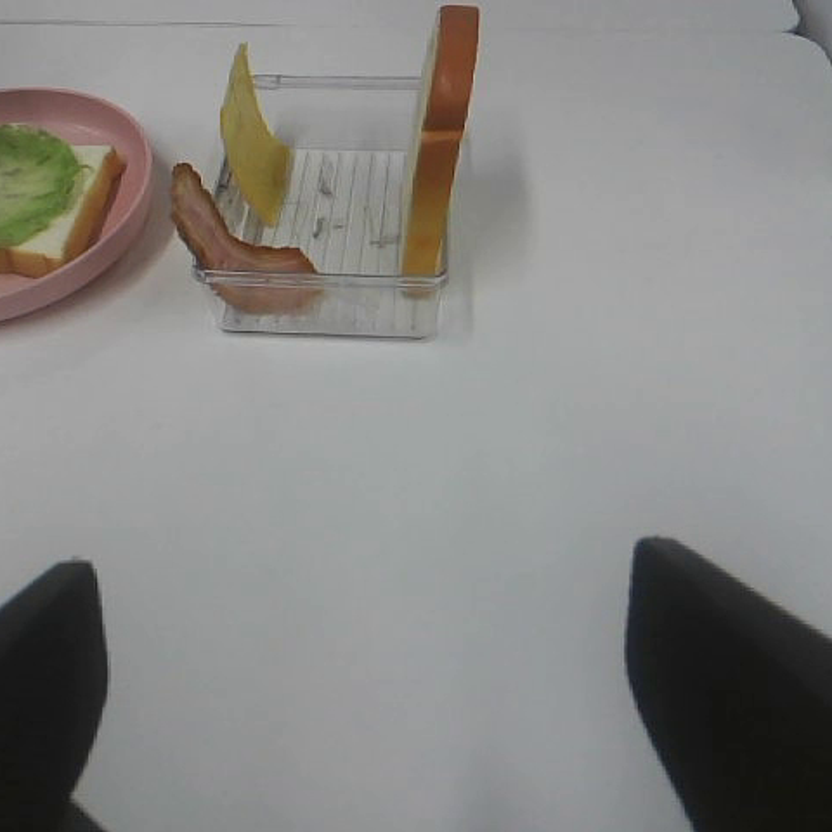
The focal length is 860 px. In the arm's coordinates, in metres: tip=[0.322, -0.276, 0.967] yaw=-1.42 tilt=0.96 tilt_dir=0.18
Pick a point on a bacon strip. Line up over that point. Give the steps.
Bacon strip: pixel (196, 215)
Going straight down, the gripper lands: below the picture
Error right in the picture ≈ -0.079 m
Error up in the picture ≈ 0.278 m
Picture right, in the arm's axes = (cos(yaw), sin(yaw)) = (cos(-1.42), sin(-1.42)) = (0.150, -0.989)
Picture up, in the arm's axes = (-sin(yaw), cos(yaw)) = (0.989, 0.150)
Move = error right × picture right + error up × picture up = -0.079 × (0.150, -0.989) + 0.278 × (0.989, 0.150) = (0.263, 0.120) m
Target = tip + move = (0.322, -0.276) + (0.263, 0.120) = (0.585, -0.156) m
Length of the move = √(0.263² + 0.120²) = 0.289 m
Lined up to begin with (within 0.02 m)? 0.289 ≥ 0.02, so no
